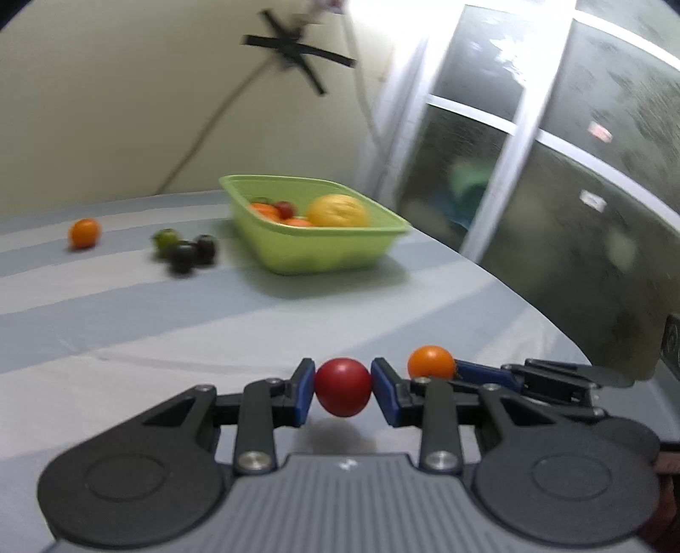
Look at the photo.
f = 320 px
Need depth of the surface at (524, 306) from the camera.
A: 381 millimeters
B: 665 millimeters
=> A: 381 millimeters
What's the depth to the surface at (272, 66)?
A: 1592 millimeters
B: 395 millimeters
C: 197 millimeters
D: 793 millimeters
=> B: 395 millimeters
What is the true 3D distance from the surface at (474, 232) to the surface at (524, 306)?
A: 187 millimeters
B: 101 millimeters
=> A: 187 millimeters
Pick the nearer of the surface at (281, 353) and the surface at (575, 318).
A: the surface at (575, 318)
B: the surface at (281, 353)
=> B: the surface at (281, 353)
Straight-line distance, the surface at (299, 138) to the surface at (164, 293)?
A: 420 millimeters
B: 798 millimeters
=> A: 420 millimeters
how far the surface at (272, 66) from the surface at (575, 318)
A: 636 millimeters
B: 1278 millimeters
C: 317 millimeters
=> A: 636 millimeters
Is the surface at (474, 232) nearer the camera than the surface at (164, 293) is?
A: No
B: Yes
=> A: No
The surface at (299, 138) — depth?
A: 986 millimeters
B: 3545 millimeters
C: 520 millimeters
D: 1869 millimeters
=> C: 520 millimeters
